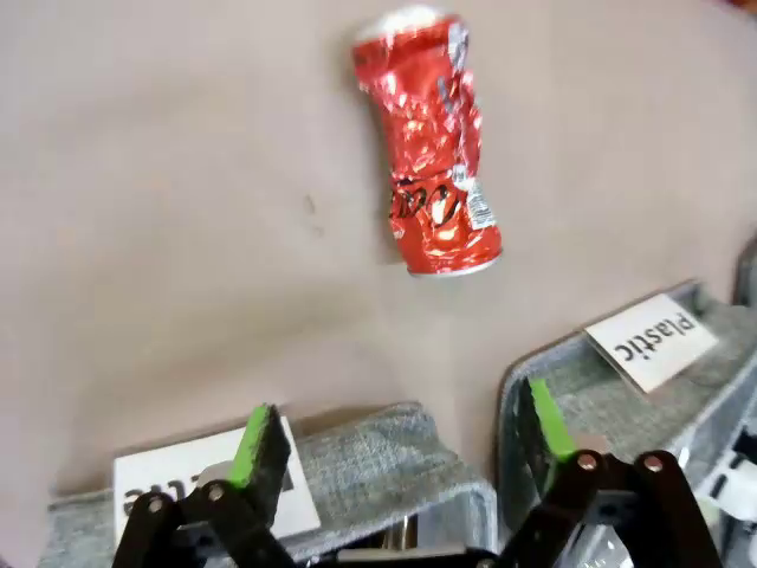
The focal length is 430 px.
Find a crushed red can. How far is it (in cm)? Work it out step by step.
Position in the image: (432, 142)
Opposite edges: (387, 148), (481, 133)
Apparent size = √((481 - 387)² + (148 - 133)²) = 95 px
Actual size ≈ 4.5 cm
Depth = focal length · actual size / apparent size = 430 · 4.5 / 95 = 20.4 cm
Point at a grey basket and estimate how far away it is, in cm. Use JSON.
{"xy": [368, 444], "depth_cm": 23.3}
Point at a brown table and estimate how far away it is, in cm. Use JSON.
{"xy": [179, 178], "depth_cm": 18.6}
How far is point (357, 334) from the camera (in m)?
0.24
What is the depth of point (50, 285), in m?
0.17
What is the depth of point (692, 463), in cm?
38.6
